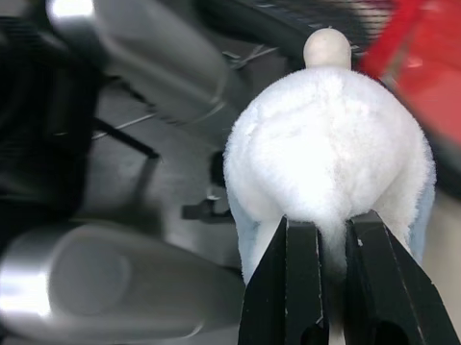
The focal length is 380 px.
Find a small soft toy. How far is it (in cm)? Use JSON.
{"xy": [325, 149], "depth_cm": 8.6}
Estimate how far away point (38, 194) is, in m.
0.276
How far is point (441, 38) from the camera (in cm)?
18.2
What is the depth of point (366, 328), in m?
0.064
